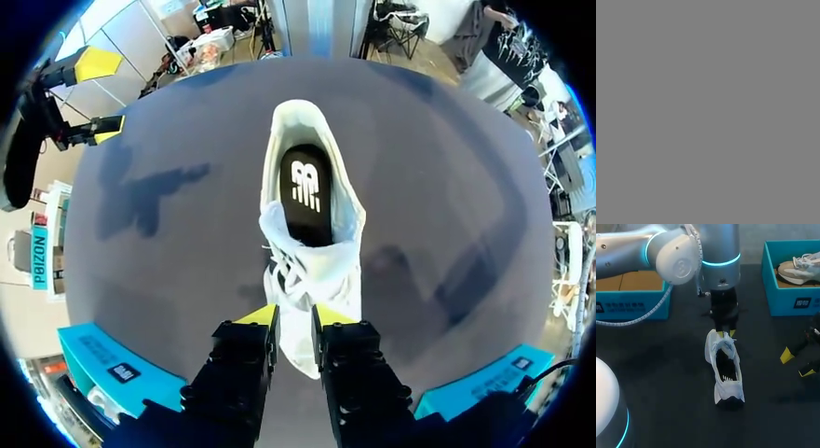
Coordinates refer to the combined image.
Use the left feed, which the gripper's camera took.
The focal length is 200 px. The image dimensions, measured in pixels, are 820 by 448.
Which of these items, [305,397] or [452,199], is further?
[452,199]

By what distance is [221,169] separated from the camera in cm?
27.1

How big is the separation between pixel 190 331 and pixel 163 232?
16.3 centimetres

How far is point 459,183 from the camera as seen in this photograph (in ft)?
0.774

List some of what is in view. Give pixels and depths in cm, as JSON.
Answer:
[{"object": "black insole", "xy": [306, 191], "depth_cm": 21.3}]

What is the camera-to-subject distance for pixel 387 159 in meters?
0.251

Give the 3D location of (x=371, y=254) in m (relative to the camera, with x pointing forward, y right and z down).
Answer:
(0.236, 0.095, 0.032)

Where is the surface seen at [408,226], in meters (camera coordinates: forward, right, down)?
(0.236, 0.151, -0.002)

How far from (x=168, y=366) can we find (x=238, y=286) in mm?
235

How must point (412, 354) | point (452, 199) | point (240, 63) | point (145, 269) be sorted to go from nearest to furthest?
point (412, 354) → point (452, 199) → point (145, 269) → point (240, 63)

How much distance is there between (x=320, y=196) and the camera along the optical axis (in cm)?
21.1

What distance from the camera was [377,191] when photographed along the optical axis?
0.808 ft

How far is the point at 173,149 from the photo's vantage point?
0.947 feet

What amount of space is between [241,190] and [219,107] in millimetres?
183

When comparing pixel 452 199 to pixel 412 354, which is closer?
pixel 412 354

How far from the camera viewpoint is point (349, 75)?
11.04 inches

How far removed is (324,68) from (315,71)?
2.2 centimetres

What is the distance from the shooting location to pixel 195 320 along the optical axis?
0.794 feet
